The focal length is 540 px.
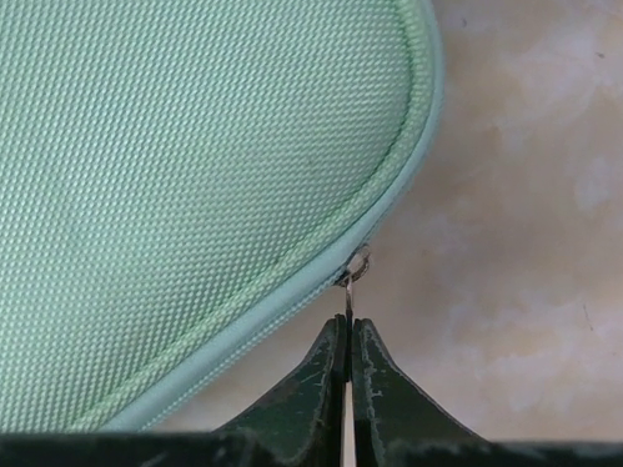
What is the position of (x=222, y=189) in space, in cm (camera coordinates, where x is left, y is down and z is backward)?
(1.8, -0.9, -11.8)

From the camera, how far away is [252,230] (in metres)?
0.119

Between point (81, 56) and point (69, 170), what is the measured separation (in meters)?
0.024

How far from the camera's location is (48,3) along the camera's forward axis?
122 mm

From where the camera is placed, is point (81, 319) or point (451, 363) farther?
point (451, 363)

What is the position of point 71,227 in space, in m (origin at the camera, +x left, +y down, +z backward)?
(0.051, -0.001, -0.120)

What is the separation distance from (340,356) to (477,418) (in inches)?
5.33

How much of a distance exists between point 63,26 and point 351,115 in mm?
64

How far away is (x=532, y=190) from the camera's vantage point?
8.15 inches

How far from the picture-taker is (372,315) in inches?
8.50

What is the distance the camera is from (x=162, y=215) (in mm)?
119

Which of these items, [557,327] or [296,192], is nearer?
[296,192]

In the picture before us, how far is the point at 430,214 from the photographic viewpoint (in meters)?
0.210

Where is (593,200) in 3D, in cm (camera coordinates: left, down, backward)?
(-11.3, -1.3, -20.7)

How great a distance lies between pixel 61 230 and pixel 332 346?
0.063 m

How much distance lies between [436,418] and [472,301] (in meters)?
0.141

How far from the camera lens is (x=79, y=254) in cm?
12.0

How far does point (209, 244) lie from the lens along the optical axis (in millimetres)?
119

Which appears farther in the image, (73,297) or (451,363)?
(451,363)

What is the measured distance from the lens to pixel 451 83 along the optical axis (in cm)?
20.3

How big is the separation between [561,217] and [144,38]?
16.6 centimetres
